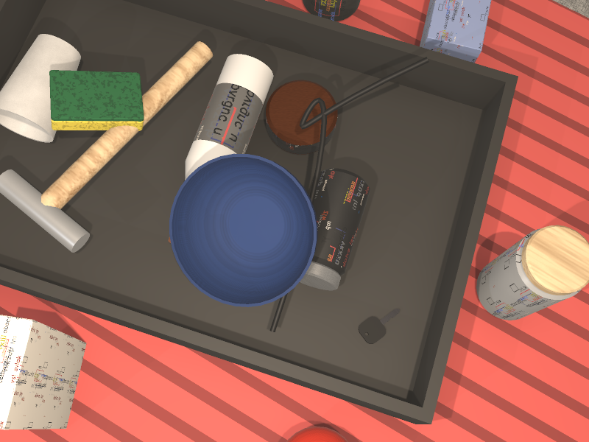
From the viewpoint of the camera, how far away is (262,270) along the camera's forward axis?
0.711 metres

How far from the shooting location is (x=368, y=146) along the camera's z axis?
80.4 centimetres

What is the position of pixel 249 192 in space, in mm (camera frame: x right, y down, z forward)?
(-48, -30, 711)

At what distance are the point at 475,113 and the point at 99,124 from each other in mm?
450

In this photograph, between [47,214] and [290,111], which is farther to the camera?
[290,111]

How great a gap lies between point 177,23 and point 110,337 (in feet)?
1.316

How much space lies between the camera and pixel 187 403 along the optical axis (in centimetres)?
71.2

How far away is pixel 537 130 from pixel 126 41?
1.729 ft

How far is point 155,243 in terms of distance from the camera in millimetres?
759

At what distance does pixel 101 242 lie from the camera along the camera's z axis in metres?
0.758

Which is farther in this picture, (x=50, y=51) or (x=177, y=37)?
(x=177, y=37)

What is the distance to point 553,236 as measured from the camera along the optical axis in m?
0.619

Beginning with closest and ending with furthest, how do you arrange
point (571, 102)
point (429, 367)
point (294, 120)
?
point (429, 367) → point (294, 120) → point (571, 102)

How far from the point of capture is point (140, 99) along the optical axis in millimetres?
742

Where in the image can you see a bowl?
(243, 230)

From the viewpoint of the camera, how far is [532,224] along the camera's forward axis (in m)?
0.785

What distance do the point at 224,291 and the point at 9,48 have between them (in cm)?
40.8

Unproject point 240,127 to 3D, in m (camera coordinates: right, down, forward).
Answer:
(-0.061, -0.105, 0.748)
